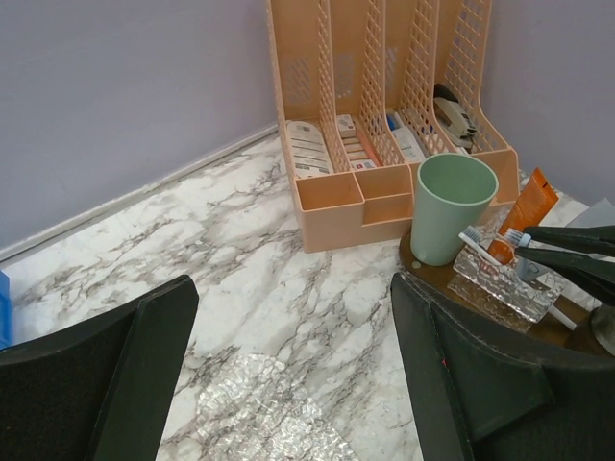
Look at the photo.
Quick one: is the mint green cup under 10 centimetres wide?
Yes.
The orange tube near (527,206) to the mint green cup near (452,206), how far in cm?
About 7.8 centimetres.
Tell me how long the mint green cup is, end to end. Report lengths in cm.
About 13.7 centimetres.
